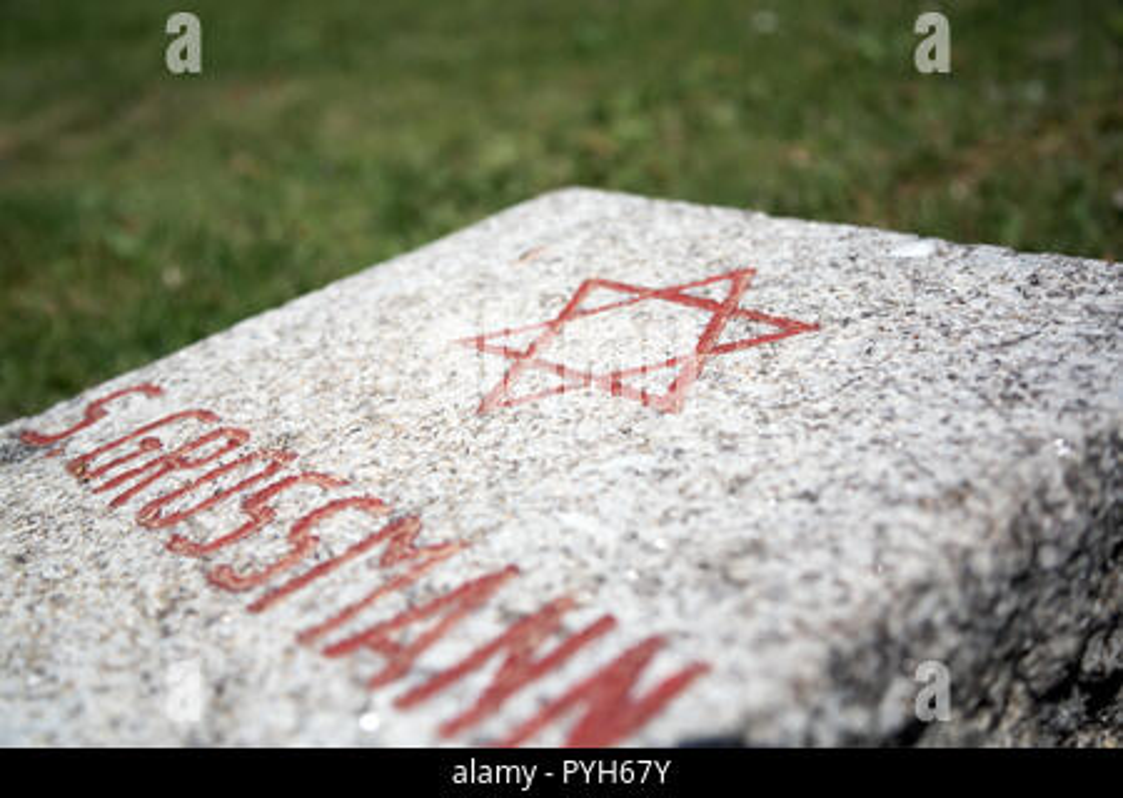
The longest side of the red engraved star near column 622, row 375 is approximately 9.0 cm.
